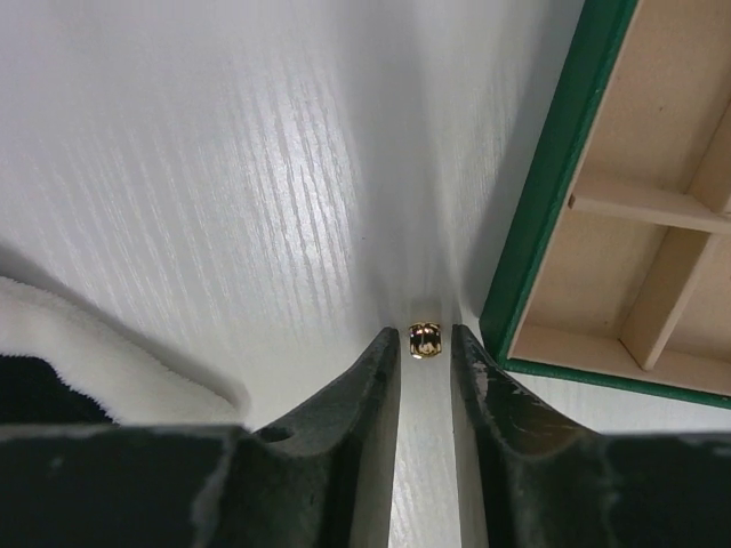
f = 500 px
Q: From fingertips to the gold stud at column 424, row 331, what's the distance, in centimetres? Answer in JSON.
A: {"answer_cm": 0.3}
